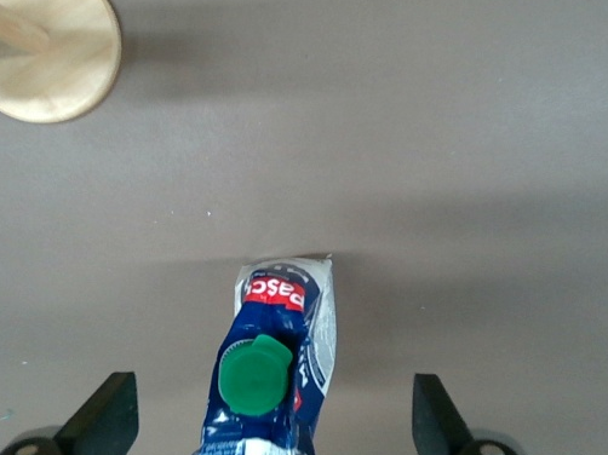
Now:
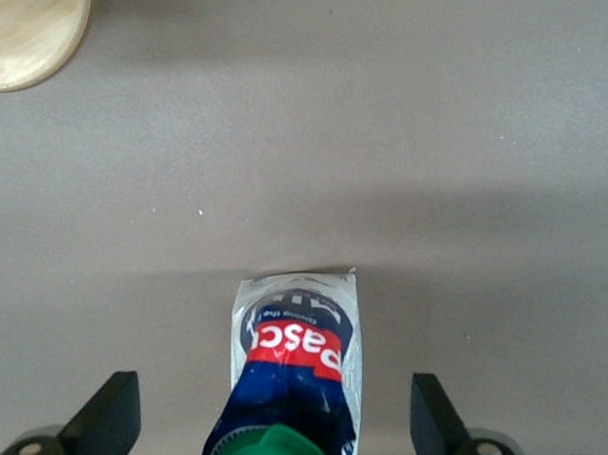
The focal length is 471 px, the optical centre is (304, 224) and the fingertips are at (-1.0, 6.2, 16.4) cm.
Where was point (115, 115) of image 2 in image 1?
[141, 139]
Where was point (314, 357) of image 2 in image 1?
[285, 300]
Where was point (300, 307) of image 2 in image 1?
[279, 272]
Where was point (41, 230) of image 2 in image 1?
[83, 230]
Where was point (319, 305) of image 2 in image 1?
[292, 271]
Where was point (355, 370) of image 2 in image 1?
[329, 330]
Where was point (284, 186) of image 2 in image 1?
[274, 191]
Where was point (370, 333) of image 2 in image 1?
[344, 306]
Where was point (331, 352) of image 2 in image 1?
[297, 295]
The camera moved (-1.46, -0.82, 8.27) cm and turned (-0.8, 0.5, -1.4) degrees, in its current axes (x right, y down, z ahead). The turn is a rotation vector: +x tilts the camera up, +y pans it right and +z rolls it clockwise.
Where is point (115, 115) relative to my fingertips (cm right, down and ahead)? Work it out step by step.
In image 1: (141, 139)
Lens distortion: small
Corrected for the turn = (141, 139) rotated by (0.8, -0.5, 1.4) degrees = (138, 128)
Disparity in x = 138 − 115 = 23 px
Pixels from centre = 138 − 304 = -166 px
Depth = (focal length × move right − pixels from centre × move ahead) / disparity = (471 × (-1.46) − (-166) × 8.27) / 23 = (-687.66 − (-1372.82)) / 23 = 685.16 / 23 = 29.8 cm
Right of the camera = (x − centre x) × depth / focal length = (115 − 304) × 29.8 / 471 = -12.0 cm
Down from the camera = (y − centre y) × depth / focal length = (115 − 224) × 29.8 / 471 = -6.9 cm
Offset = (right, down, depth) − fingertips = (-12.0, -6.9, 29.8) − (-1.0, 6.2, 16.4) = (-11.0, -13.1, 13.4) cm
If I closed now, would that point be between the fingertips? no
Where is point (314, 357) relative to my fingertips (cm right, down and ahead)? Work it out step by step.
In image 1: (285, 300)
Lens distortion: small
Corrected for the turn = (285, 300) rotated by (0.8, -0.5, 1.4) degrees = (279, 293)
Disparity in y = 293 − 357 = -64 px
Pixels from centre = 293 − 224 = 69 px
Depth = (focal length × move down − pixels from centre × move ahead) / disparity = (471 × (-0.82) − 69 × 8.27) / (-64) = (-386.22 − 570.63) / (-64) = -956.85 / (-64) = 15.0 cm
Right of the camera = (x − centre x) × depth / focal length = (314 − 304) × 15.0 / 471 = 0.3 cm
Down from the camera = (y − centre y) × depth / focal length = (357 − 224) × 15.0 / 471 = 4.2 cm
Offset = (right, down, depth) − fingertips = (0.3, 4.2, 15.0) − (-1.0, 6.2, 16.4) = (1.3, -2.0, -1.4) cm
If I closed now, would that point be between the fingertips? no
